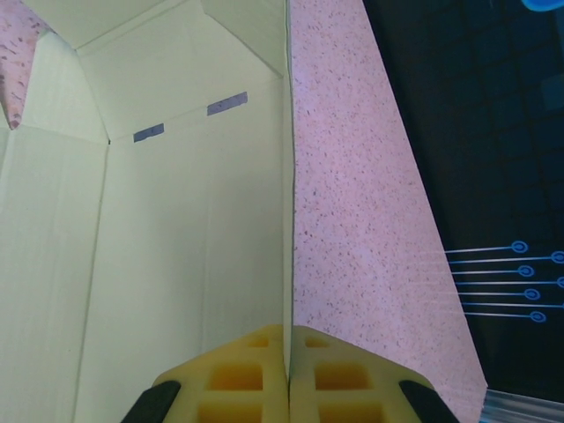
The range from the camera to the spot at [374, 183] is 14.5in.
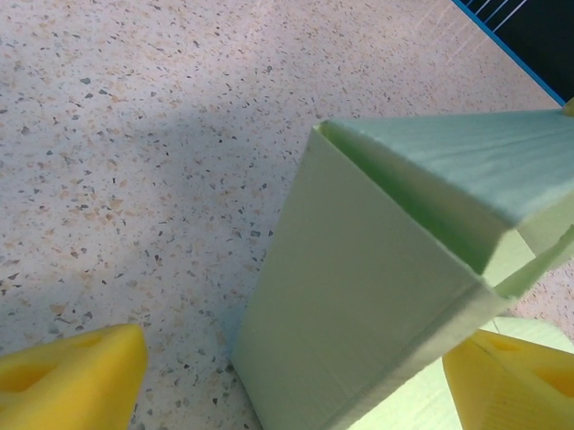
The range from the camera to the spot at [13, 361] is 2.8in.
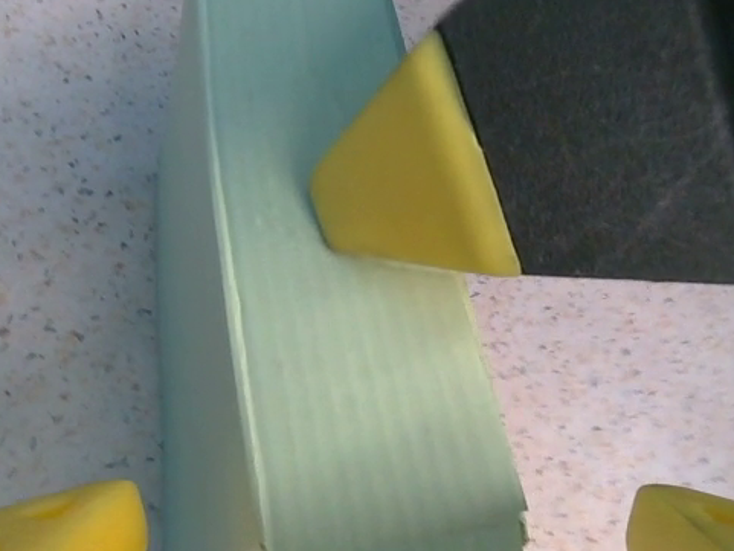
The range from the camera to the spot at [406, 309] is 4.1in.
